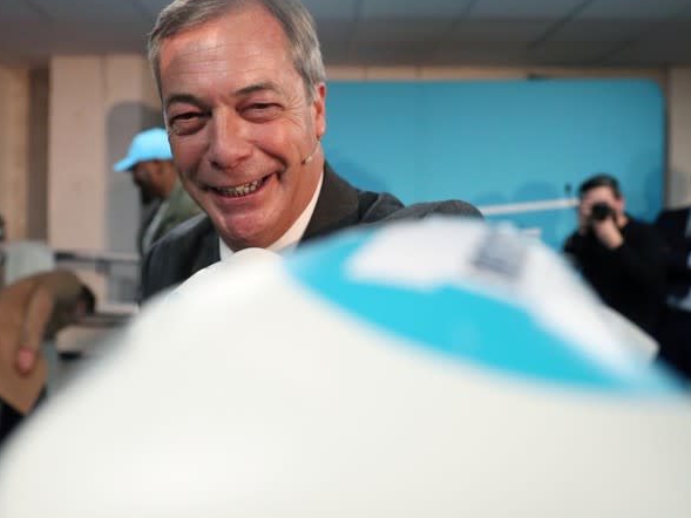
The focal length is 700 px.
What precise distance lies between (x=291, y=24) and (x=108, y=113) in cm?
453

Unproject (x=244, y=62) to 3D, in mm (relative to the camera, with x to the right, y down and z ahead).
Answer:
(-95, -184, 658)

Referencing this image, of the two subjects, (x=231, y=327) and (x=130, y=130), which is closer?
(x=231, y=327)

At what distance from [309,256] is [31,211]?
580 cm

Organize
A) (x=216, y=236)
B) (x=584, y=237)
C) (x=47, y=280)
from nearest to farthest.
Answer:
(x=216, y=236) < (x=584, y=237) < (x=47, y=280)

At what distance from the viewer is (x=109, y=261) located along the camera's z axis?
16.3ft

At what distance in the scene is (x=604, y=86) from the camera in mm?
4804

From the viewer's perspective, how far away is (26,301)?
337 centimetres

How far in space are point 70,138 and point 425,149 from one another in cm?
249

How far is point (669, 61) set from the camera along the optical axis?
5.07 metres

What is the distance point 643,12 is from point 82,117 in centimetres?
362

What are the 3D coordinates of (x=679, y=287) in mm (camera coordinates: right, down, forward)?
(1656, 144, 3532)

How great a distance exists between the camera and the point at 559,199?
15.7ft

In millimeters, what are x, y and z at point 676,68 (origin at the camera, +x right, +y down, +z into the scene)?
(2393, -1379, 5202)

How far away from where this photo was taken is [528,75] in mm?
5248

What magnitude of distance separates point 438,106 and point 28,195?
3.25 m

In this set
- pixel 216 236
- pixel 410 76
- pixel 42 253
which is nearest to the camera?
pixel 216 236

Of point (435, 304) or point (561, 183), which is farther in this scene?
point (561, 183)

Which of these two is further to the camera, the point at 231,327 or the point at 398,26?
the point at 398,26

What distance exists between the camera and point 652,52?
15.7ft

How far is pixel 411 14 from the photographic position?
12.8 feet

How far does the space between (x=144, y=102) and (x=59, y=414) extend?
5.04 metres

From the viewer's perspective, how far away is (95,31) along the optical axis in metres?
4.18
